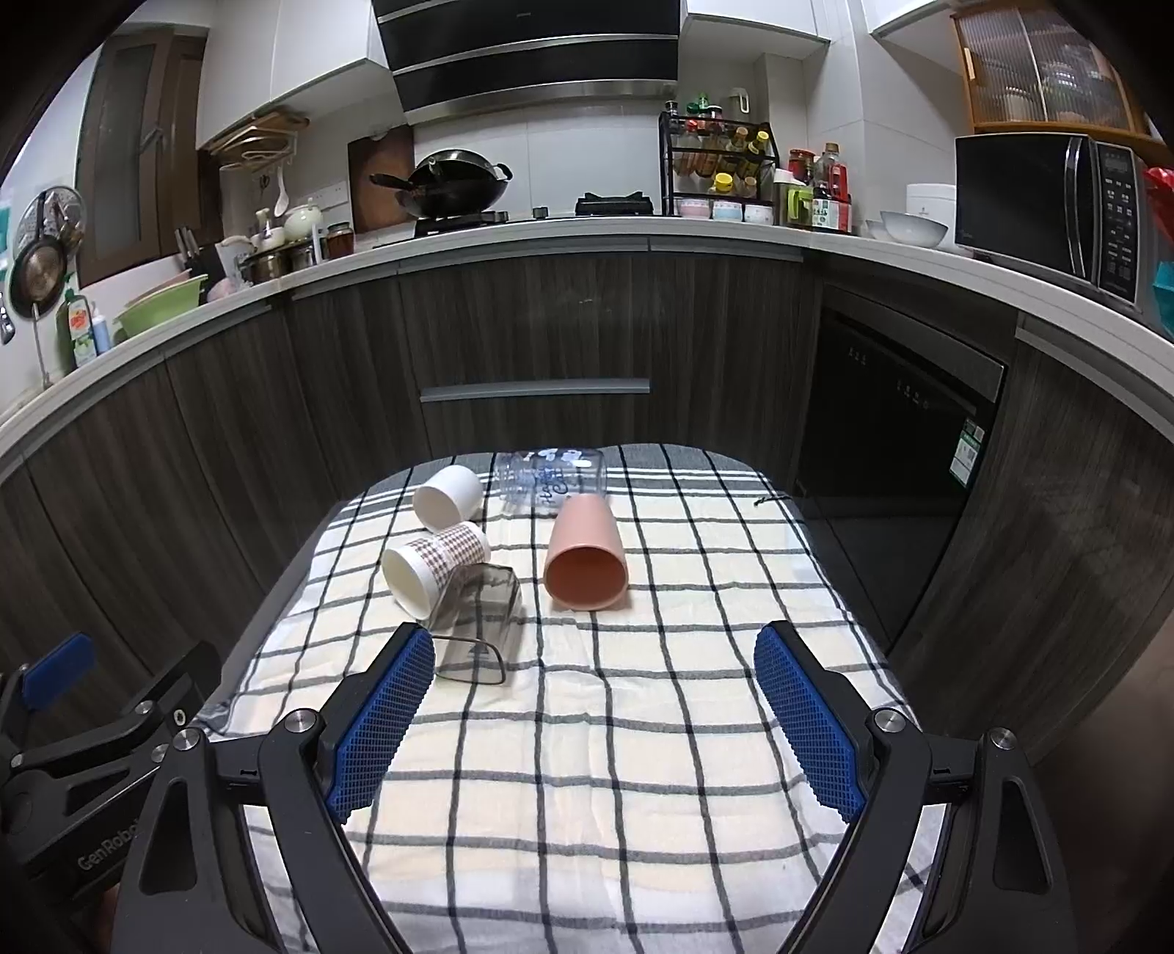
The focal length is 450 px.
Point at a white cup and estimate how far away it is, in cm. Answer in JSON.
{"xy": [450, 494], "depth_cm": 47.5}
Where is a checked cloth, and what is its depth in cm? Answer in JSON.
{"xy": [621, 796], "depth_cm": 25.7}
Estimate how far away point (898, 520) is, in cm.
64.1
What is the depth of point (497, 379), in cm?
107.8
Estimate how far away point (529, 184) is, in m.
1.249
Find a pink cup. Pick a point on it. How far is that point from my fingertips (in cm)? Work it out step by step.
Where the fingertips would meet: pixel (595, 627), depth ≈ 12.9 cm
Pink cup: pixel (585, 574), depth ≈ 42.5 cm
Forward = object depth - fingertip depth = 42.5 - 12.9 = 29.6 cm
Right of the fingertips ≈ -0.7 cm
Down from the fingertips ≈ 3.1 cm
Distance = √(forward² + right² + down²) = √(29.6² + (-0.7)² + 3.1²) = 29.8 cm
